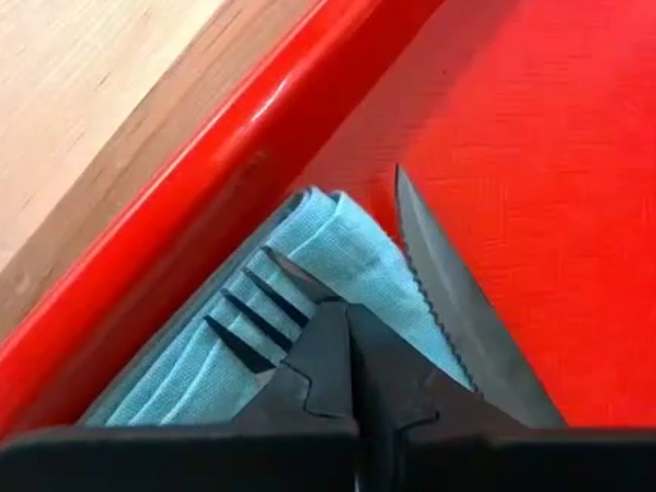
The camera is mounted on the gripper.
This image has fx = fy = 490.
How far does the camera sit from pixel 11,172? 9.6 cm or so.
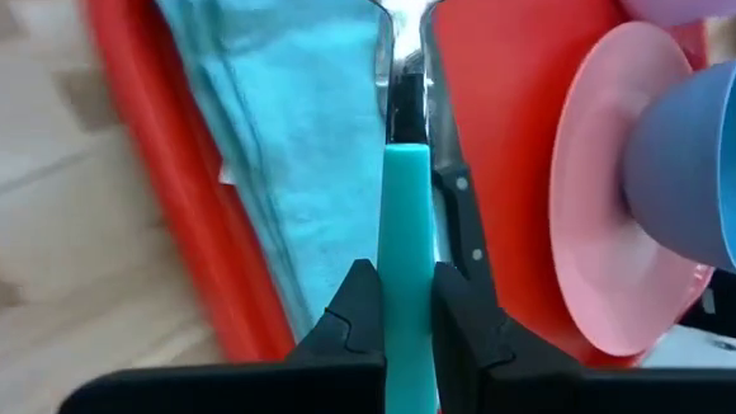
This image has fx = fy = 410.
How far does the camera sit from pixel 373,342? 6.5 cm or so.
